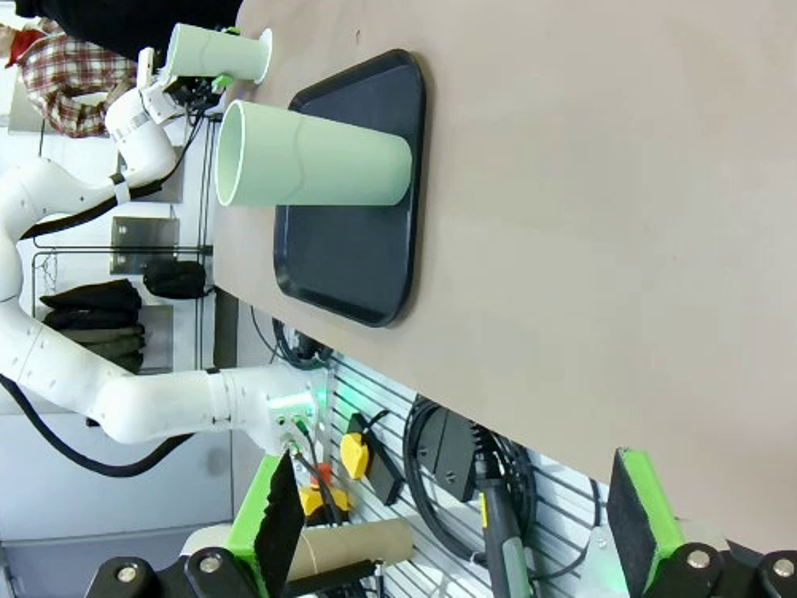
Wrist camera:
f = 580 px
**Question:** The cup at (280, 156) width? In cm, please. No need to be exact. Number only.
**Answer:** 7

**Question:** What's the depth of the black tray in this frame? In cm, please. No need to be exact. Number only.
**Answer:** 61

